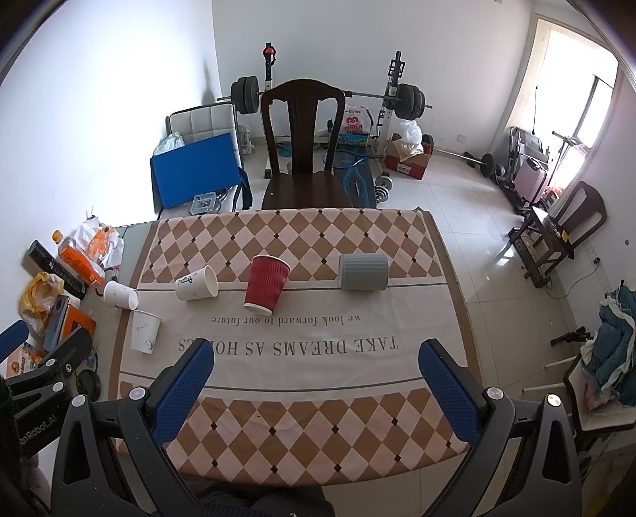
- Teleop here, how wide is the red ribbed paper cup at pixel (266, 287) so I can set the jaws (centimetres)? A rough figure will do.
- 7 cm.
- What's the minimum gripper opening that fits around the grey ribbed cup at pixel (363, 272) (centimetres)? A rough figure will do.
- 11 cm.
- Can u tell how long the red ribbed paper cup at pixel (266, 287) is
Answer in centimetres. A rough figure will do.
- 12 cm.
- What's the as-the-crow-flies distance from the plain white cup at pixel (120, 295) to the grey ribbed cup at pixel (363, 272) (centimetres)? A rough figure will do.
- 58 cm.
